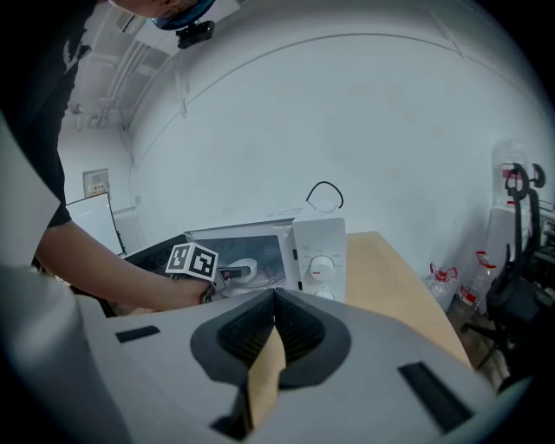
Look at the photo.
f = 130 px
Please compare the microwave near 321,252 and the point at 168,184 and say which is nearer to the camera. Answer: The microwave near 321,252.
